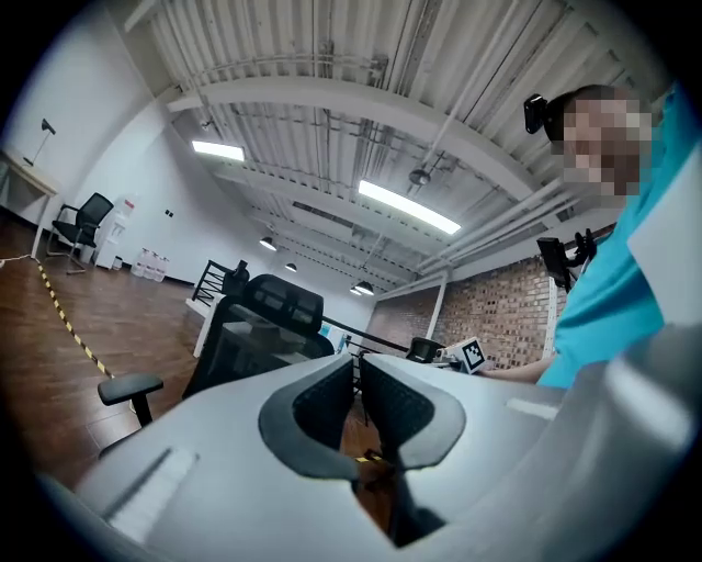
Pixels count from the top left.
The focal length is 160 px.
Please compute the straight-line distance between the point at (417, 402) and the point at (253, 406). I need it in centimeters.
approximately 6.8 cm
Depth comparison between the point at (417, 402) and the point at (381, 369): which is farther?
the point at (381, 369)
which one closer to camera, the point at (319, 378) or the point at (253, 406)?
the point at (253, 406)
